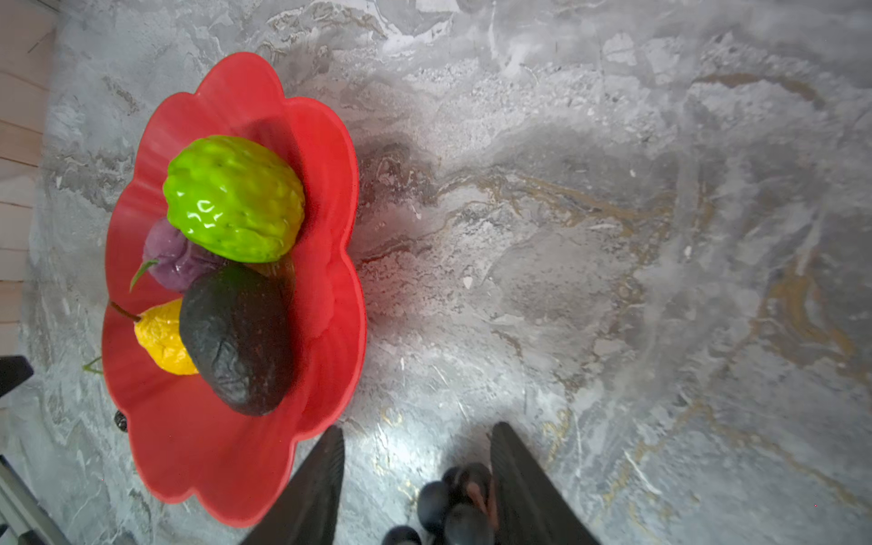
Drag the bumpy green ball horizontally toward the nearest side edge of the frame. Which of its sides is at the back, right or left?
right
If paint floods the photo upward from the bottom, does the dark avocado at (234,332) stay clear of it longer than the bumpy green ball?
no
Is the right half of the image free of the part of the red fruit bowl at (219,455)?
yes
